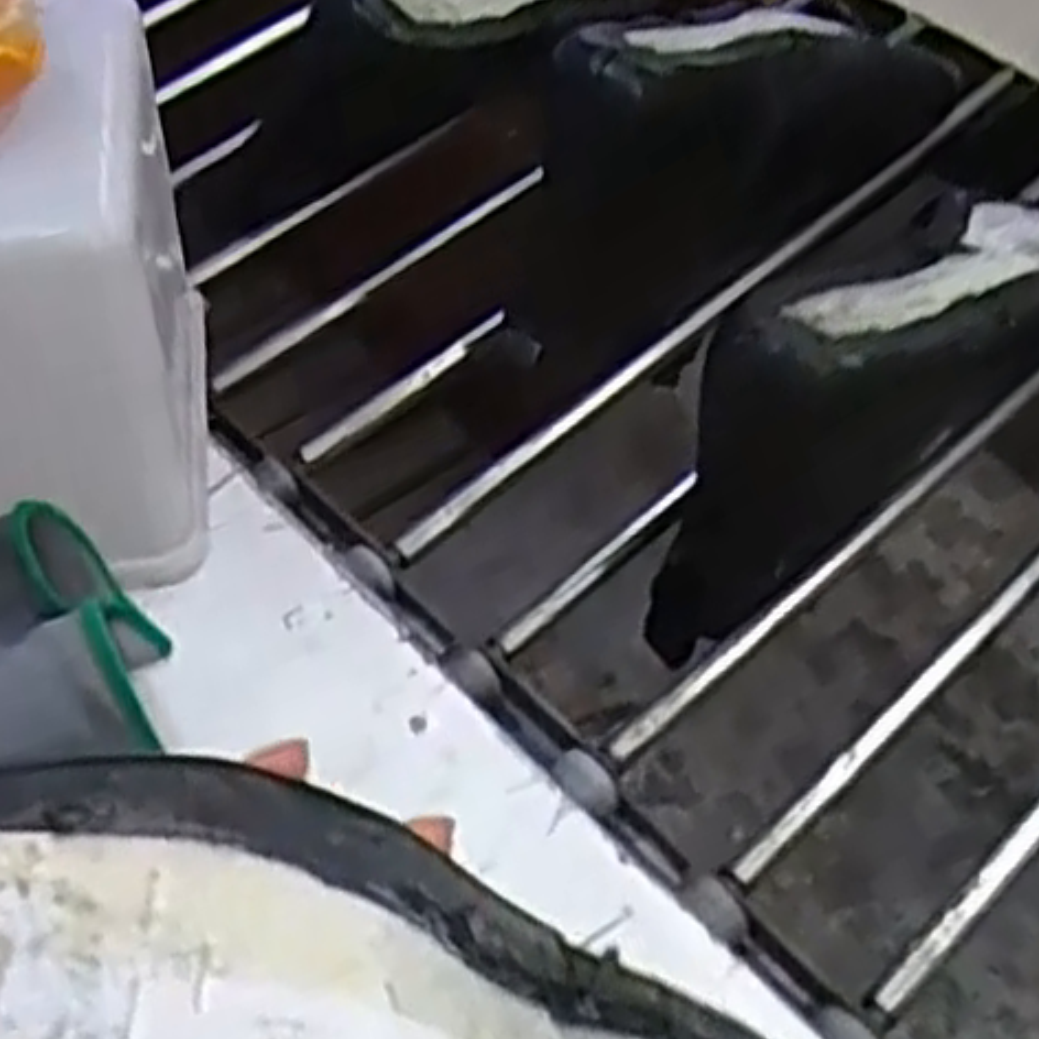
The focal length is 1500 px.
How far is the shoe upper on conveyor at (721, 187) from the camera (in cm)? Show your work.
Opposite edges: (536, 366), (944, 58)
Physical size: about 22.4 cm
Size in pixels = sqrt((944 - 536)^2 + (366 - 58)^2) = 511 px
Depth = focal length * physical size / size in pixels = 1500 * 22.4 / 511 = 65.8 cm
